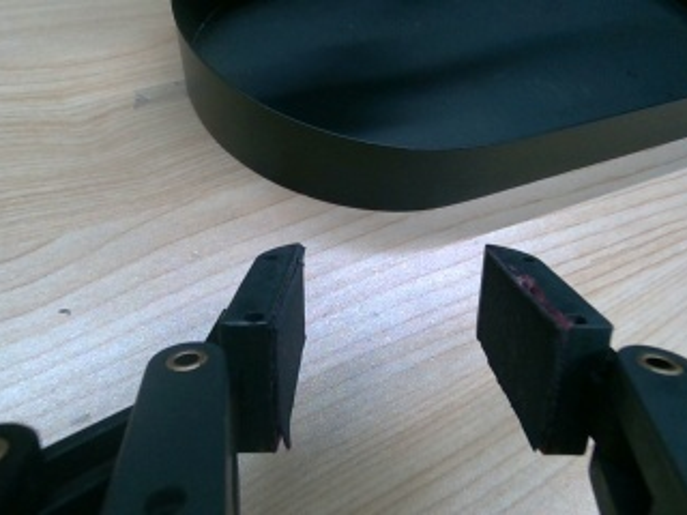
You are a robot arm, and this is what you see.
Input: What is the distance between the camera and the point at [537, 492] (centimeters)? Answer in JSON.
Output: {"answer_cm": 11.7}
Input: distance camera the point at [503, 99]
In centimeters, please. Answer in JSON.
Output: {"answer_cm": 20.3}
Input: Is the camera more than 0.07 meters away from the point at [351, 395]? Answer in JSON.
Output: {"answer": true}
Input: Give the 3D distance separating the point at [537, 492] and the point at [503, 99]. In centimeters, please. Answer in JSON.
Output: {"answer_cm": 15.6}
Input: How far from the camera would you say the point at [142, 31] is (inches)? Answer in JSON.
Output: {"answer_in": 7.7}
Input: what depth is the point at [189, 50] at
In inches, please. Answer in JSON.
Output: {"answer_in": 5.9}
